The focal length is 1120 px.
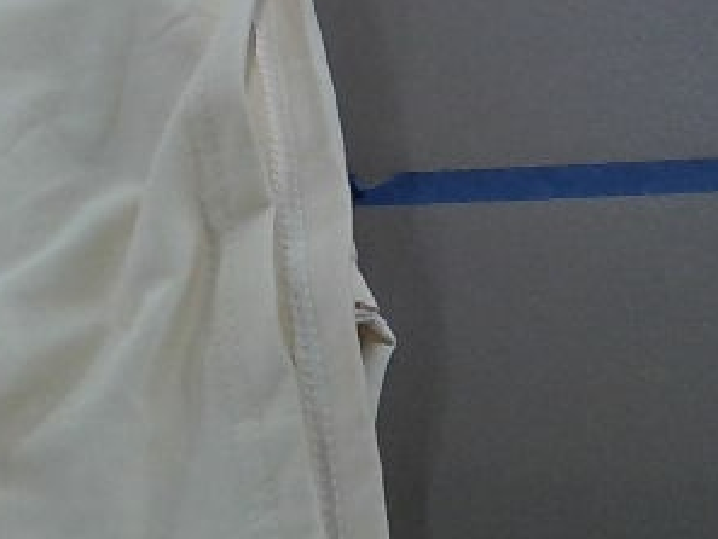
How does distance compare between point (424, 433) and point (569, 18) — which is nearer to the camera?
point (424, 433)

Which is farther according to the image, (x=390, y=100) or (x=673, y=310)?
(x=390, y=100)

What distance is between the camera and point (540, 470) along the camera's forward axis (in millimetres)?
285

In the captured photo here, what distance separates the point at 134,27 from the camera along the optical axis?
1.105 ft

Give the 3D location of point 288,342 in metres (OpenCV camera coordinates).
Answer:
(-0.019, 0.019, 0.300)

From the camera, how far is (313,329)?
0.980ft

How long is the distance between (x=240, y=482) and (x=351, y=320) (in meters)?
0.05

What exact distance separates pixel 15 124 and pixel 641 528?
0.21 m

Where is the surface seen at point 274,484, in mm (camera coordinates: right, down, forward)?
(-22, 56, 290)

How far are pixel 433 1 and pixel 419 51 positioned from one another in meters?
0.02

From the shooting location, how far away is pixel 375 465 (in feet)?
0.93

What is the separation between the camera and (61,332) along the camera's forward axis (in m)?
0.31

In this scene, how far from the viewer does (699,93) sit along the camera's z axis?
31.2cm

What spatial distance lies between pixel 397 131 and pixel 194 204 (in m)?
0.06

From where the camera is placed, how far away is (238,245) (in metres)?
0.31

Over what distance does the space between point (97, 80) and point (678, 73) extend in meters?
0.17

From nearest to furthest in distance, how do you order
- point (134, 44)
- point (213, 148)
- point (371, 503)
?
point (371, 503) < point (213, 148) < point (134, 44)

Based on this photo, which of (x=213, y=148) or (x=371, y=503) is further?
(x=213, y=148)

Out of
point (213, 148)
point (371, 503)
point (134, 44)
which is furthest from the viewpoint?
point (134, 44)

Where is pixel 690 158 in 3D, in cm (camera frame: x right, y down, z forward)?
(9.1, -3.0, 30.6)

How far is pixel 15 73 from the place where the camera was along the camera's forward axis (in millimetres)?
341

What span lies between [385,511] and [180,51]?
14.8cm

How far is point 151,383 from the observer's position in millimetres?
305
